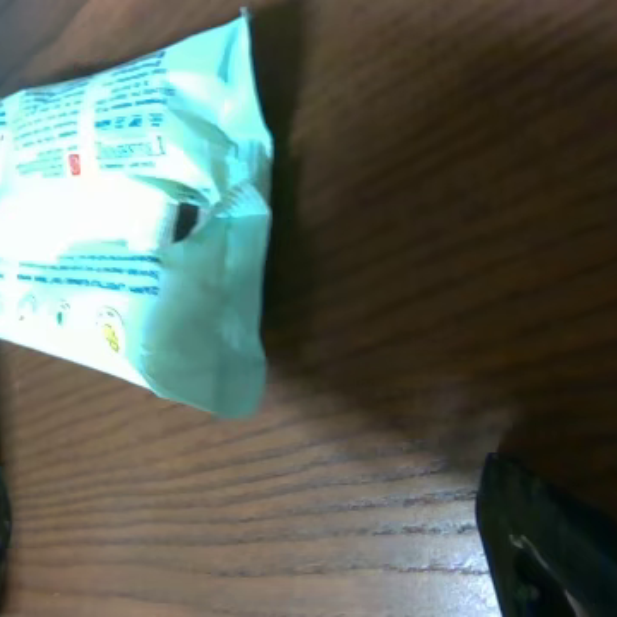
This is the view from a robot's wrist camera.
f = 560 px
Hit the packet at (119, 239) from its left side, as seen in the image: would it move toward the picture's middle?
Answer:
yes
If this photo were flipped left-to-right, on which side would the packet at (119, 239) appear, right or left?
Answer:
right
